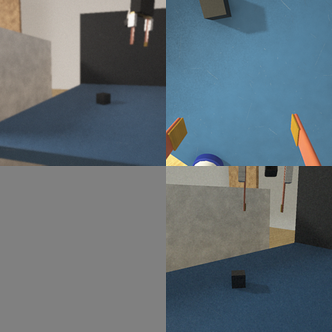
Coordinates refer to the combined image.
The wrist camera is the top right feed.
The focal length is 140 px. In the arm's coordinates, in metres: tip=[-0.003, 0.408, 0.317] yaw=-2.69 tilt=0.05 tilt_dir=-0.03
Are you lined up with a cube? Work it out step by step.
Cube: at (215, 9)
Where the gripper would land: (256, 60)
Gap right in the picture ≈ -0.066 m
Gap up in the picture ≈ 0.099 m
Picture right, in the arm's axes = (cos(yaw), sin(yaw)) = (cos(-2.69), sin(-2.69)) = (-0.900, -0.436)
Picture up, in the arm's axes = (-sin(yaw), cos(yaw)) = (0.436, -0.900)
Move = gap right * picture right + gap up * picture up = -0.066 * (-0.900, -0.436) + 0.099 * (0.436, -0.900) = (0.103, -0.060) m
Target = tip + move = (-0.003, 0.408) + (0.103, -0.060) = (0.100, 0.348) m
Length of the move = sqrt(0.103^2 + (-0.060)^2) = 0.119 m
Lined up (within 0.02 m)? 0.119 >= 0.02, so no
